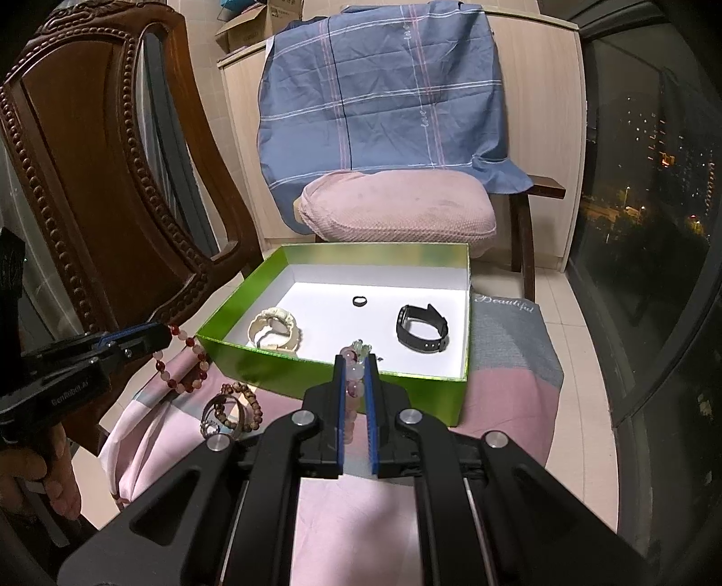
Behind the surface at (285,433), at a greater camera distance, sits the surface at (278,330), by 28 cm.
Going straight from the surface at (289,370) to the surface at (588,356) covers 94 cm.
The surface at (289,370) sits 23 cm from the camera.
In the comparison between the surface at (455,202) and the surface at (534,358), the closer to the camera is the surface at (534,358).
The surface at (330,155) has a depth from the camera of 93 cm.
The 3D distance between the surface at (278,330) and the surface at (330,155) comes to 81 cm.
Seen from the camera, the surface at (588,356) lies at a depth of 66 cm.
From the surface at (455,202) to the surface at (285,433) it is 46 cm.
